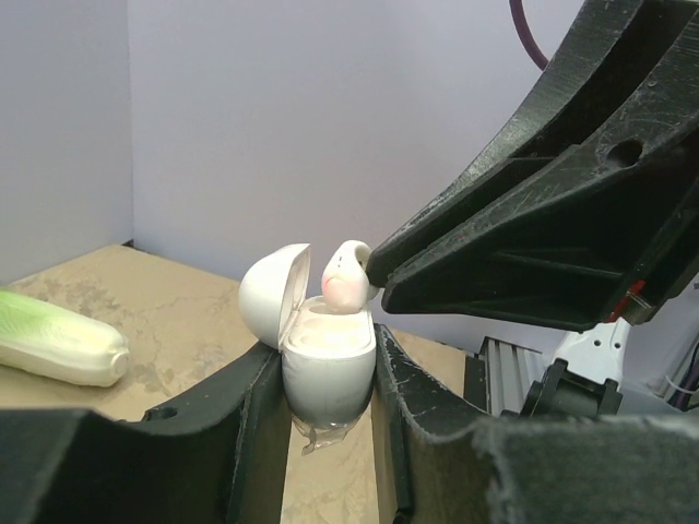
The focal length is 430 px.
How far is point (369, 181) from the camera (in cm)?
71.7
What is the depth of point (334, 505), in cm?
41.4
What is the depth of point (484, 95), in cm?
62.8
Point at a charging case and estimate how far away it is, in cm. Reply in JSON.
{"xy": [326, 346], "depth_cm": 10.6}
